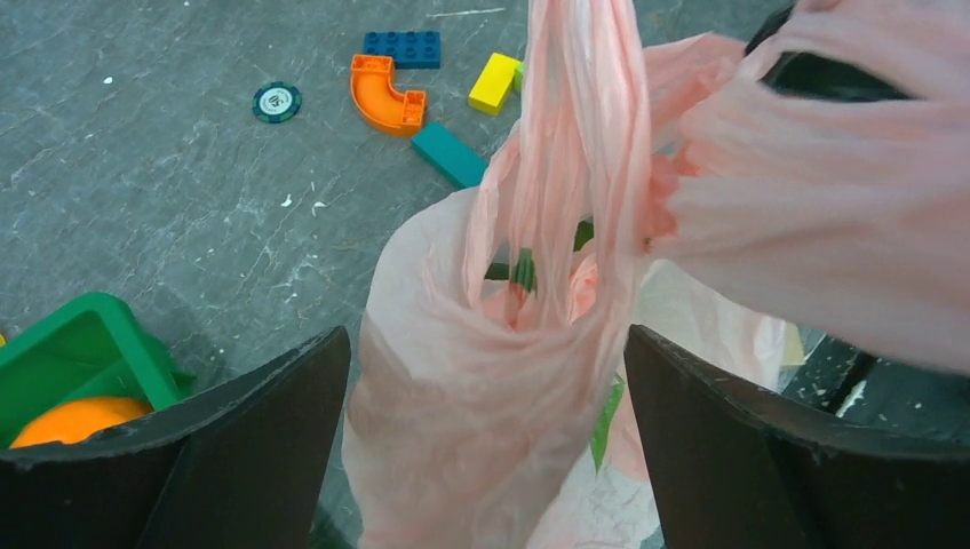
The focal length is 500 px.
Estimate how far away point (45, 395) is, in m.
0.31
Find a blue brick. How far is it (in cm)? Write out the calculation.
Location: (412, 46)
Opposite edges: (363, 50), (439, 50)
Size in pixels = 439 − 363 = 76 px
Real size ≈ 6.4 cm
Depth = focal length × real size ÷ size in pixels = 500 × 6.4 ÷ 76 = 42.1 cm
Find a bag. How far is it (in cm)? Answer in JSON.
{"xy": [493, 452], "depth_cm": 13.9}
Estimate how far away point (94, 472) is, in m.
0.05
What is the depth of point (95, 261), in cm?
35.9
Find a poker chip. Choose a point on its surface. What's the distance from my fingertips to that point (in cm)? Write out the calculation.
Where the fingertips would meet: at (486, 337), depth ≈ 14.9 cm
Poker chip: at (277, 100), depth ≈ 40.3 cm
Forward = object depth − fingertip depth = 40.3 − 14.9 = 25.4 cm
Right of the fingertips ≈ -17.5 cm
Down from the fingertips ≈ -16.3 cm
Straight-line distance = √(forward² + right² + down²) = √(25.4² + (-17.5)² + (-16.3)²) = 34.9 cm
